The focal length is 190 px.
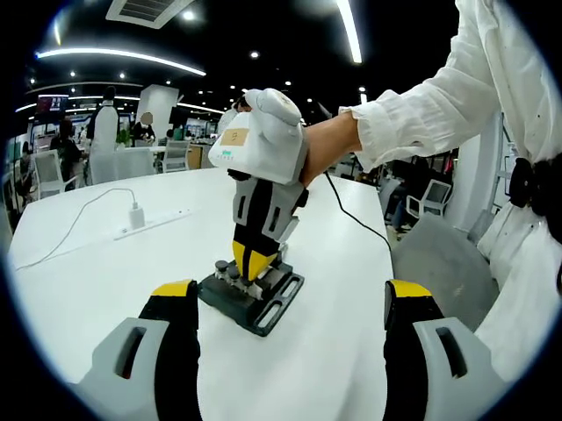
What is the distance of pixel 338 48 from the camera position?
2.25 meters

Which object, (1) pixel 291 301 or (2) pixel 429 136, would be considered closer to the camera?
(2) pixel 429 136

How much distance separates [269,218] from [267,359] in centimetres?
17.3

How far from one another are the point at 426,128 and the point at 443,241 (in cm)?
28.6

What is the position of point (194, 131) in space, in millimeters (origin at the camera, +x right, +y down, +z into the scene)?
(-3073, -2403, 5186)

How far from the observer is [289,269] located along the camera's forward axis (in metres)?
0.32

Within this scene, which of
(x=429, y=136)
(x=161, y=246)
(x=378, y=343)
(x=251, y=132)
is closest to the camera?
(x=251, y=132)

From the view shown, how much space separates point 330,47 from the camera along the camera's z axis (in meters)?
2.27

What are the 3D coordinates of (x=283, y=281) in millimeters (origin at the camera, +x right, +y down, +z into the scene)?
(-9, 129, 294)

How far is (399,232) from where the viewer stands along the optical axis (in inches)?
98.84

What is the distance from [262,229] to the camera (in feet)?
0.65

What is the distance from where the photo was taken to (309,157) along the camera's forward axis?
0.605ft

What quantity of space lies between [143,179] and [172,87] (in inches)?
224.81

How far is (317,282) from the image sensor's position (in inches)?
12.86

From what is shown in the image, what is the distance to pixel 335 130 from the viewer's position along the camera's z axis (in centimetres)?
18.7

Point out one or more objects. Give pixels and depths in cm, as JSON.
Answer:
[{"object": "vise", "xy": [263, 310], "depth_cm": 23.5}]

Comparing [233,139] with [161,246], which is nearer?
[233,139]

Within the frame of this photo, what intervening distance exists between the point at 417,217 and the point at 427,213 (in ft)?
6.78
